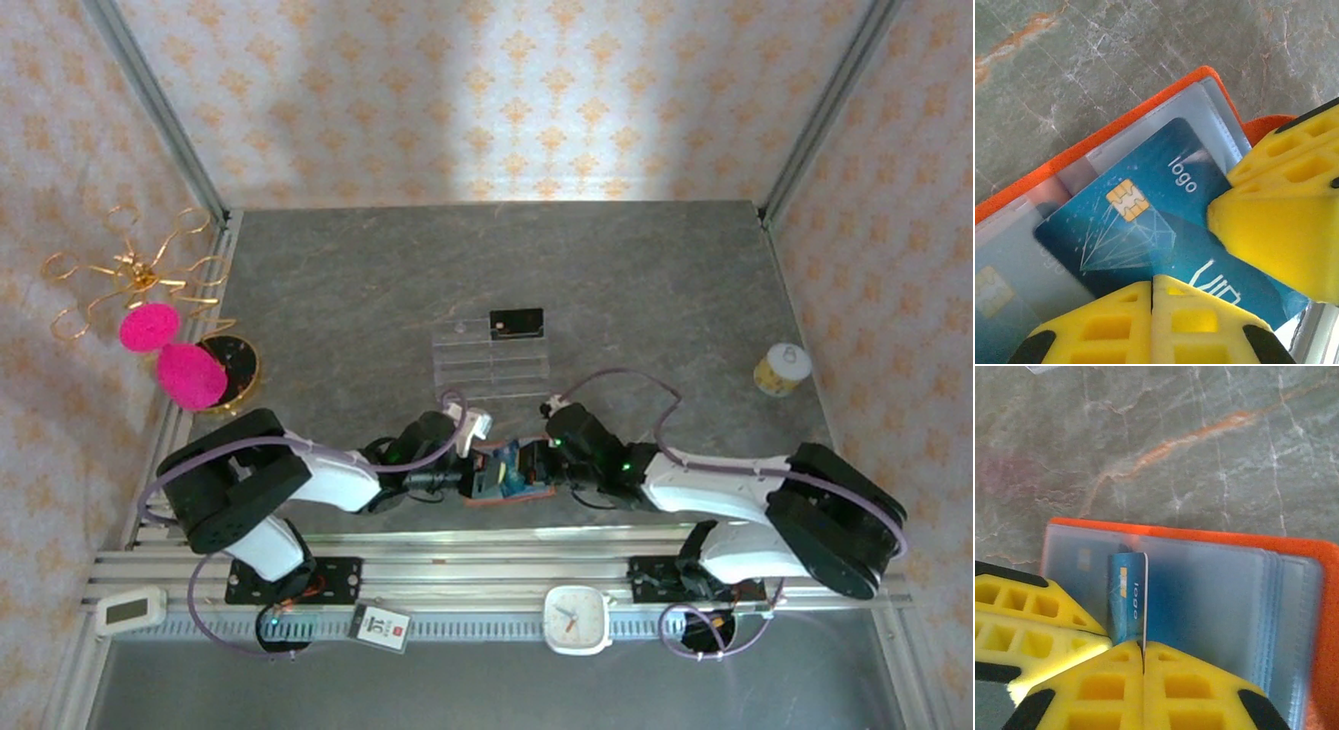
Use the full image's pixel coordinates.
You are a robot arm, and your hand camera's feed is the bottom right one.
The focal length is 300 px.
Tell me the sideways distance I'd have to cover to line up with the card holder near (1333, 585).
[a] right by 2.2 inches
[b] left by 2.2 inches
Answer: a
